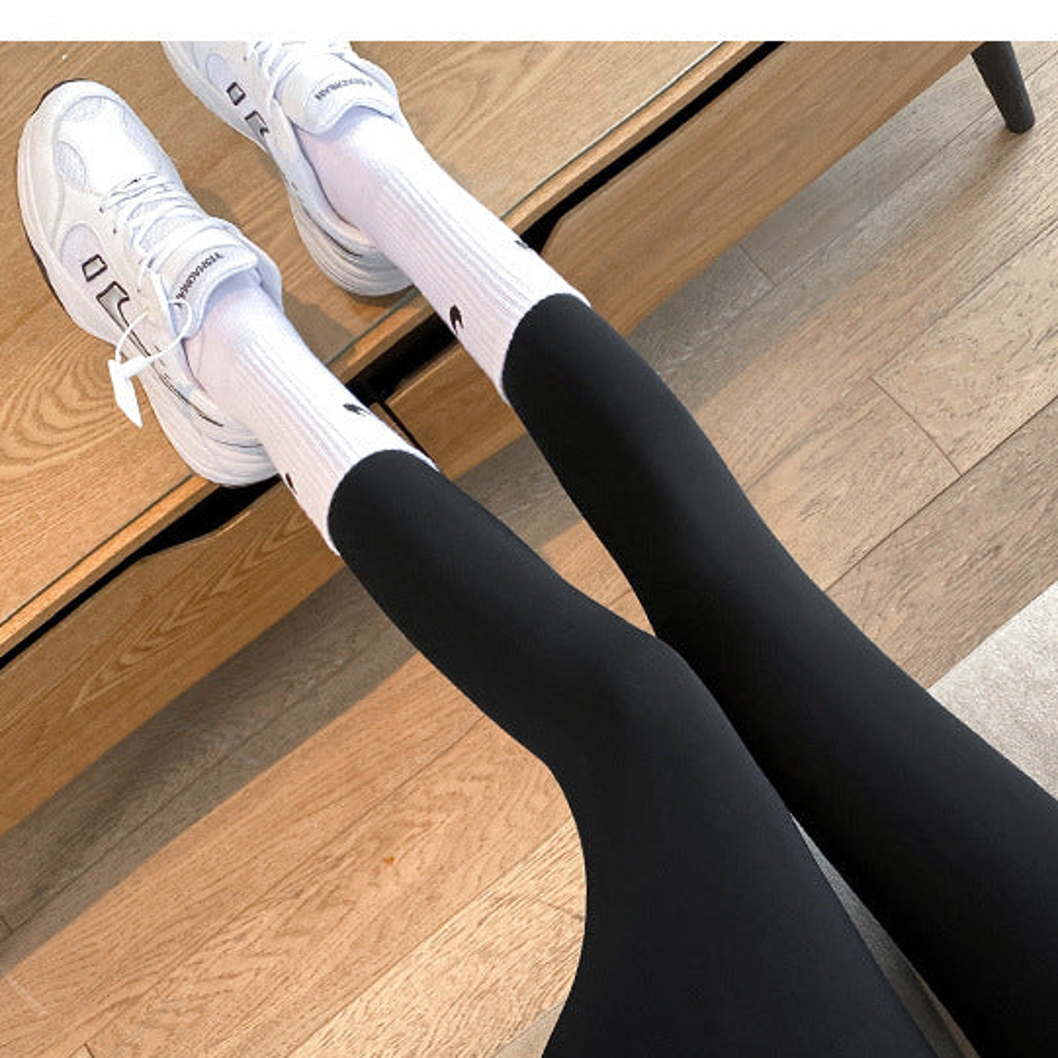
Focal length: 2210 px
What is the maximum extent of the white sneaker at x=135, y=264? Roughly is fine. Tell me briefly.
0.3 m end to end.
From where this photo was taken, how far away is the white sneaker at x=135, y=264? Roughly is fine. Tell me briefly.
Roughly 1.3 m from the viewpoint.
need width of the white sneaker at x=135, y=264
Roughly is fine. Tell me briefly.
Best guess: 0.1 m.
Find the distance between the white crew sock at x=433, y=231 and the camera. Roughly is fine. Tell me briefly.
The camera is 1.3 m from the white crew sock at x=433, y=231.
